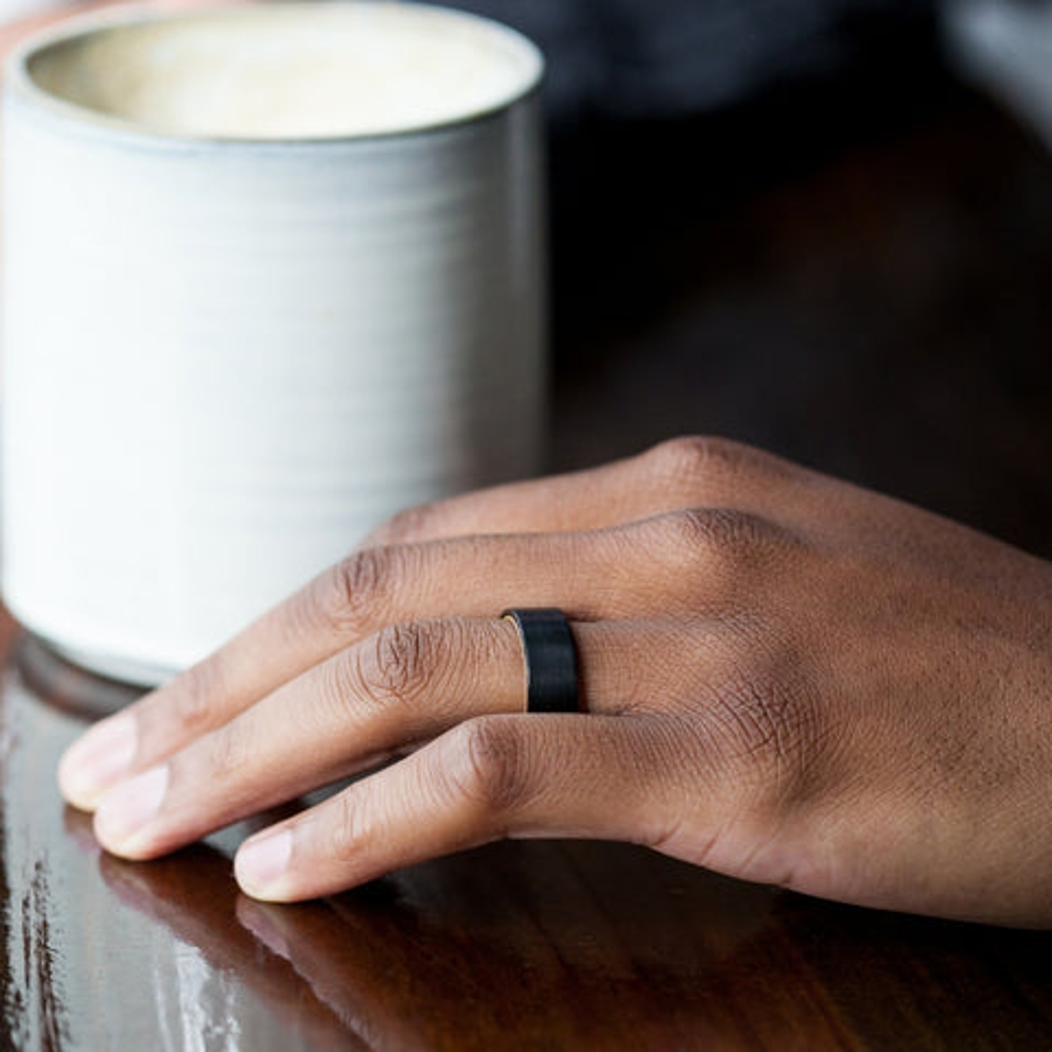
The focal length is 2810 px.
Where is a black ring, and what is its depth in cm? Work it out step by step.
Position in the image: (546, 658)
Opposite edges: (535, 610), (559, 711)
Apparent size = sqrt((559 - 535)^2 + (711 - 610)^2) = 104 px
Physical size ≈ 1.8 cm
Depth = focal length * physical size / apparent size = 2810 * 1.8 / 104 = 48.6 cm
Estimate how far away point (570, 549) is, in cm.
51.4
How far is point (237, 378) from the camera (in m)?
0.522
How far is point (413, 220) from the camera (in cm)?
52.3
